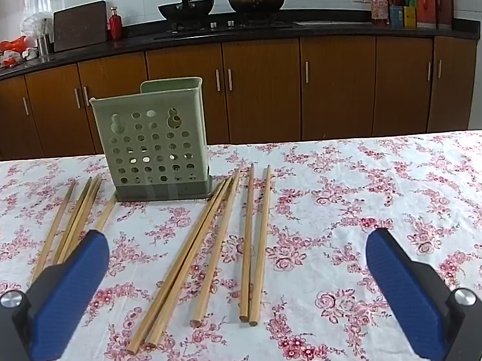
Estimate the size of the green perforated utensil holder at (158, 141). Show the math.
Actual size ≈ 15.4 cm
Edge pixels: (145, 82), (159, 200)
Size in pixels = √((159 − 145)² + (200 − 82)²) = 119 px
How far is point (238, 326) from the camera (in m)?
0.213
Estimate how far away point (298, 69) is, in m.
1.470
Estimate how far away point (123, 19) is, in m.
1.846
